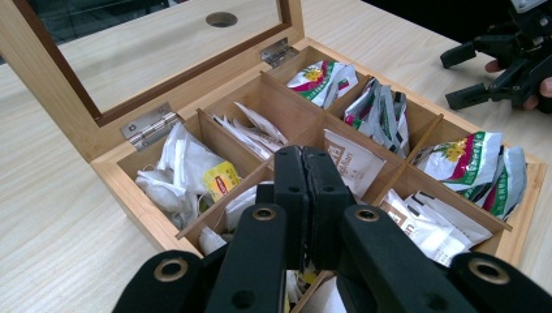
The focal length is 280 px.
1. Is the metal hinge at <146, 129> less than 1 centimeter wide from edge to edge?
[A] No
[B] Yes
[A] No
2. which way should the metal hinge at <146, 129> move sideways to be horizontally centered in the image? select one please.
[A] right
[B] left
[A] right
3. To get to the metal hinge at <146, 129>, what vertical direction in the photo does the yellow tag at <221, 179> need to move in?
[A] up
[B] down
[A] up
